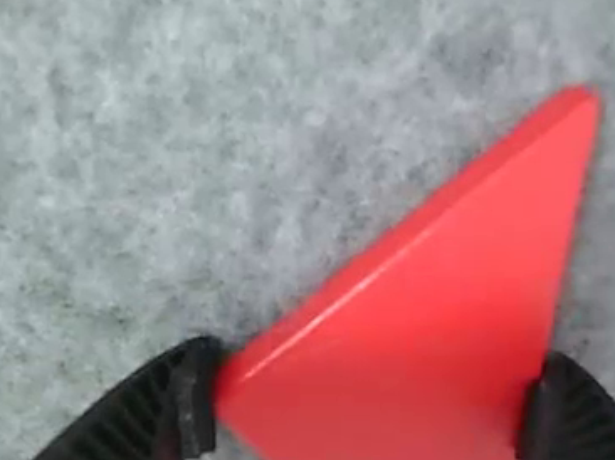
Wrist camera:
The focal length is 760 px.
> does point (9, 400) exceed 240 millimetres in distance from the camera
No.
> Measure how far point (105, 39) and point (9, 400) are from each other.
58 millimetres.
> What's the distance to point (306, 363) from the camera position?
110 millimetres.
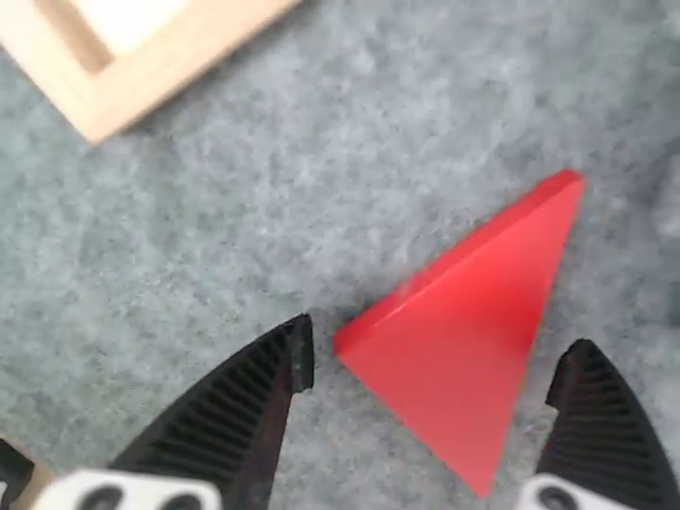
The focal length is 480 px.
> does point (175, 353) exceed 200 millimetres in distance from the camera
No.
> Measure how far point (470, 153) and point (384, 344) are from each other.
50 millimetres.
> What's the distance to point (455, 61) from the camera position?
100 millimetres.
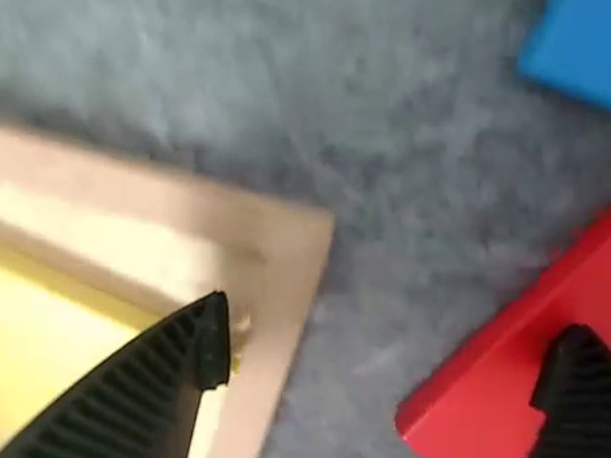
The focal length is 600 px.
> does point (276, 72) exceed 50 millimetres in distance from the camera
Yes.
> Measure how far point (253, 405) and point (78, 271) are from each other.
47 millimetres.
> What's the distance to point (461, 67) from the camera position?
111 millimetres.
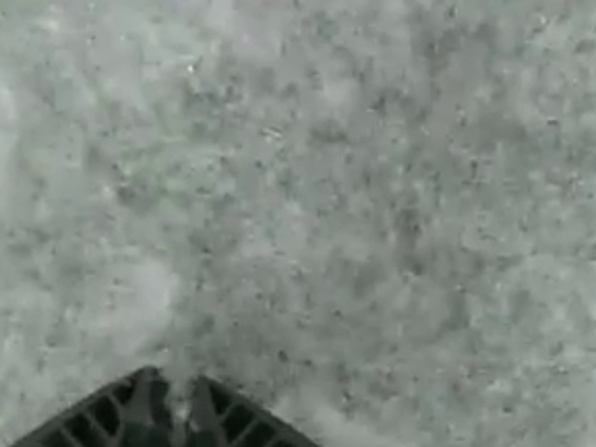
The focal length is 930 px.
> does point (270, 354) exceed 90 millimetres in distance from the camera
Yes.
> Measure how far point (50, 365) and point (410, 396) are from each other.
57 millimetres.
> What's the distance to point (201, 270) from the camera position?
148 millimetres.
